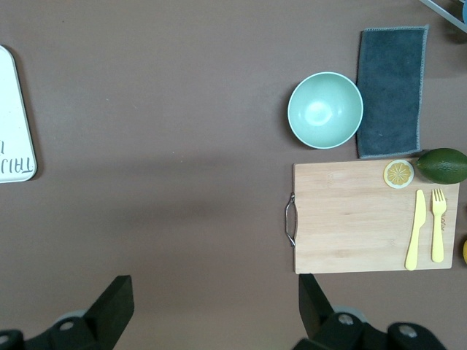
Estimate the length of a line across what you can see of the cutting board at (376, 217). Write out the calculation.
True size ≈ 23.9 cm
Edges: (374, 159), (378, 271)
Size in the image = √((378 - 374)² + (271 - 159)²) = 112 px
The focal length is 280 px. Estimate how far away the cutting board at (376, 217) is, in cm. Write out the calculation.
Distance = focal length · true size / size in the image = 280 · 23.9 / 112 = 59.8 cm
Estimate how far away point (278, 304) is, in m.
0.62
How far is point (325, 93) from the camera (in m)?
0.53
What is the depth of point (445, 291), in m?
0.61
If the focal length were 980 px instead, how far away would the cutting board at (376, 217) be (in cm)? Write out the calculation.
Distance = focal length · true size / size in the image = 980 · 23.9 / 112 = 209.1 cm
